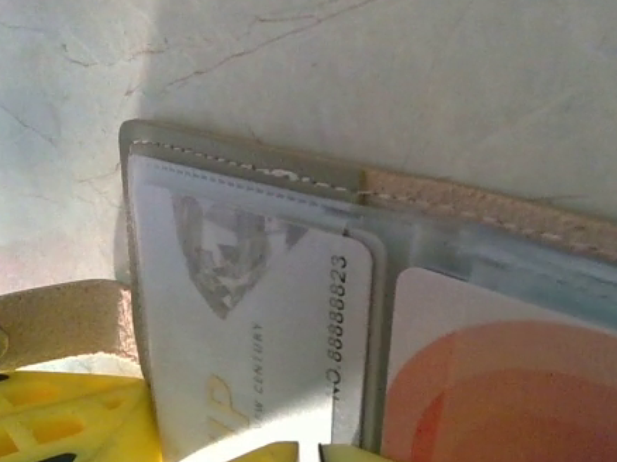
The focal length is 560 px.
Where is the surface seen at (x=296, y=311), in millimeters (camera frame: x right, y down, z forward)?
(-2, 14, 95)

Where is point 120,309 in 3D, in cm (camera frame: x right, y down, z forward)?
(-4.8, 2.0, 13.9)

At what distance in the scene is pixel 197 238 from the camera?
0.105 meters

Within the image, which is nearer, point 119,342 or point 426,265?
point 426,265

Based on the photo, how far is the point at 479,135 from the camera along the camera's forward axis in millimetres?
71

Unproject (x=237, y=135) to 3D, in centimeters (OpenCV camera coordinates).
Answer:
(-1.3, -1.7, 9.9)

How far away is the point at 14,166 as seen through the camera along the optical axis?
0.160 meters

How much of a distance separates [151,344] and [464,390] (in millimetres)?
69

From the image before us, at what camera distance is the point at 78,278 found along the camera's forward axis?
0.500ft

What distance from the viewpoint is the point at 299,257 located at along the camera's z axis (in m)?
0.093

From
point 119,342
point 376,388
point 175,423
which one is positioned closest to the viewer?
point 376,388

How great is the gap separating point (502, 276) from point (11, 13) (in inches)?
5.25

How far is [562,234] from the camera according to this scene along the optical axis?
67mm

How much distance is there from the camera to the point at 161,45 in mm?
106

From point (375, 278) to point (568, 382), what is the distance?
0.031 m

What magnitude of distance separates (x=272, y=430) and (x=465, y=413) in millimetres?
39

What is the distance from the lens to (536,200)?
0.069 meters

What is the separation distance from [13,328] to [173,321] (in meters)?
0.048

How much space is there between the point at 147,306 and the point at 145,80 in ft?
0.152

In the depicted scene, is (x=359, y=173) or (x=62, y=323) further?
(x=62, y=323)

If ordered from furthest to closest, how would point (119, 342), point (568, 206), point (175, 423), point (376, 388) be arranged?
point (119, 342), point (175, 423), point (376, 388), point (568, 206)

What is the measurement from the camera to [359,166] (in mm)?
84
